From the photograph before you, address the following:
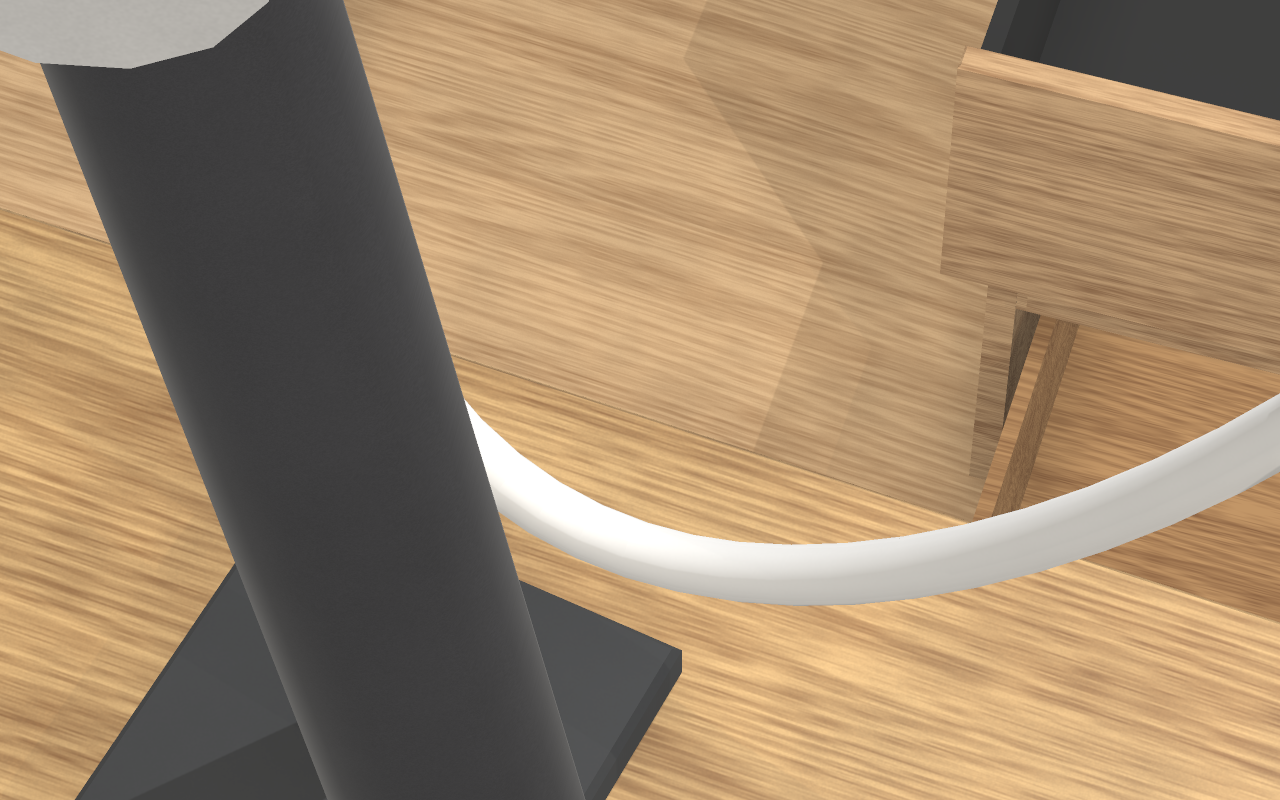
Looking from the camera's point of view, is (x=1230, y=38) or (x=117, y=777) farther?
(x=1230, y=38)

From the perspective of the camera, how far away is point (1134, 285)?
71.10 inches

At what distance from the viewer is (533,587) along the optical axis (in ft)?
3.98

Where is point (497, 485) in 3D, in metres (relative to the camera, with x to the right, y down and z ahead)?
(-0.033, 0.020, 1.053)

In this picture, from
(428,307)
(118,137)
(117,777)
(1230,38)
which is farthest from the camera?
(1230,38)

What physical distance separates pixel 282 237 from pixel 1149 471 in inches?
12.74

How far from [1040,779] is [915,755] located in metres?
0.03

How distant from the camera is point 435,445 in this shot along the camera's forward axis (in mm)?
706

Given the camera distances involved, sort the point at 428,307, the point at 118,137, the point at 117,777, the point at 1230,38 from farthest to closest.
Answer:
the point at 1230,38
the point at 117,777
the point at 428,307
the point at 118,137

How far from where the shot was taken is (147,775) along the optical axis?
117.8 cm

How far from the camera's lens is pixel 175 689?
46.97 inches

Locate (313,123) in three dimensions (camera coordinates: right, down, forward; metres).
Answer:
(-0.045, -0.038, 0.639)

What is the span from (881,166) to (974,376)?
146 mm

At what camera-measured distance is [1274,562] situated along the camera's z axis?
7.509 feet

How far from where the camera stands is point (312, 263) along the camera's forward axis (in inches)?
25.86

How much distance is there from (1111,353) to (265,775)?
4.067 feet

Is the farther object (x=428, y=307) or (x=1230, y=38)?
(x=1230, y=38)

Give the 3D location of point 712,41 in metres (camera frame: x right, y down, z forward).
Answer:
(0.040, -0.196, 2.509)

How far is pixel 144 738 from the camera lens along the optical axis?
118.4 cm

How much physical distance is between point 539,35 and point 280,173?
1.88 m

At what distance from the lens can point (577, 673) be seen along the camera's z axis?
1.20 meters

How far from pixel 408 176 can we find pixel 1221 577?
49.3cm

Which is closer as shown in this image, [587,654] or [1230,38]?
[587,654]
